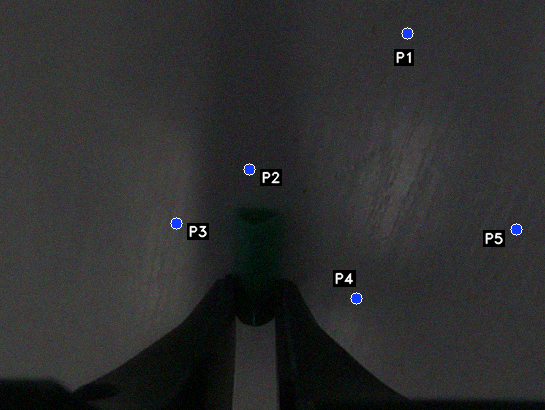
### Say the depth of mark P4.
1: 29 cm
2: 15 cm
2

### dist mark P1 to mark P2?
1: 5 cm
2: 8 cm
1

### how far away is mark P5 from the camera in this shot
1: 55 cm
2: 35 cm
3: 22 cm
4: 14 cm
4

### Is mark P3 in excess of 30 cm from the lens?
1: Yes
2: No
2

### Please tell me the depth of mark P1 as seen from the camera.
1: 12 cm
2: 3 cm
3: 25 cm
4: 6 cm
1

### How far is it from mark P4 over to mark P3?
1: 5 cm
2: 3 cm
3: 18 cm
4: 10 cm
1

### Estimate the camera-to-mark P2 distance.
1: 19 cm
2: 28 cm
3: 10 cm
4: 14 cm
4

